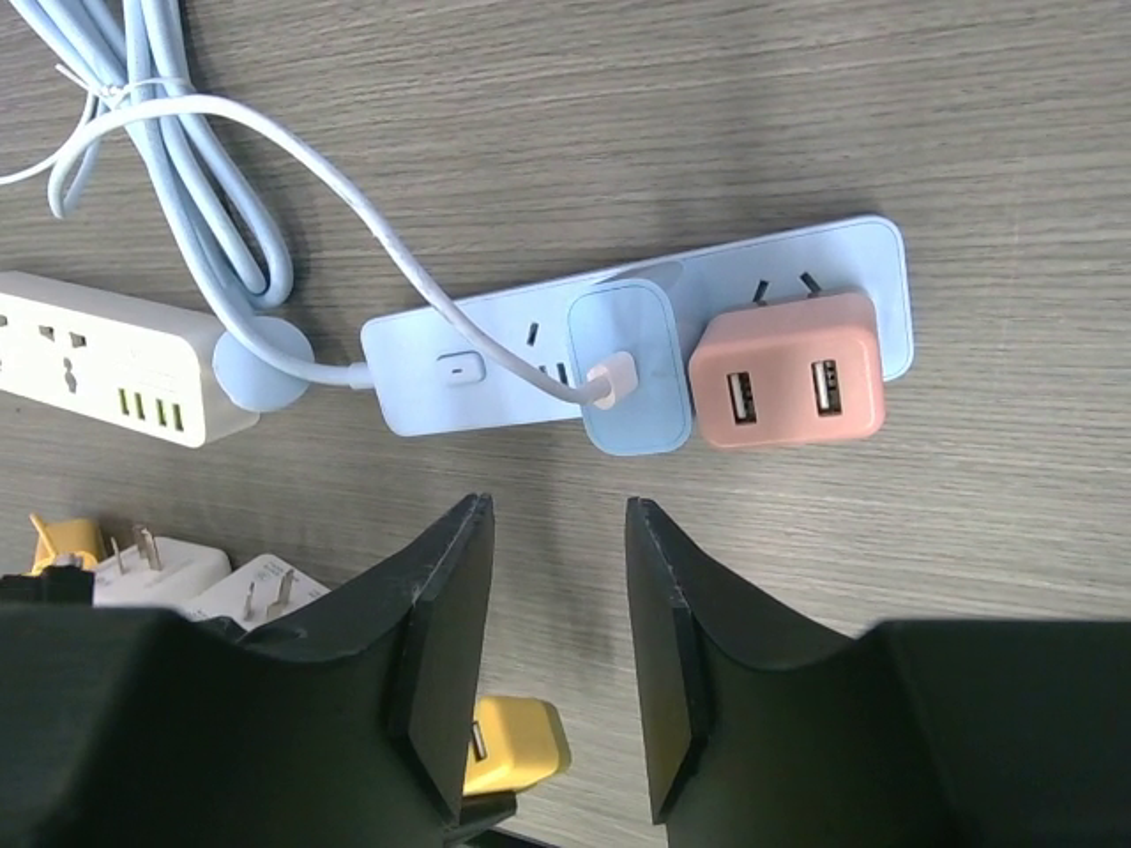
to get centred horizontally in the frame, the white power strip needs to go right.
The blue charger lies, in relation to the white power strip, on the right side of it in the image.
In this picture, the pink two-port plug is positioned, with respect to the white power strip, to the right.
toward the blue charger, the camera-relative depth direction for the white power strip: closer
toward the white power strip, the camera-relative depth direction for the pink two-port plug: farther
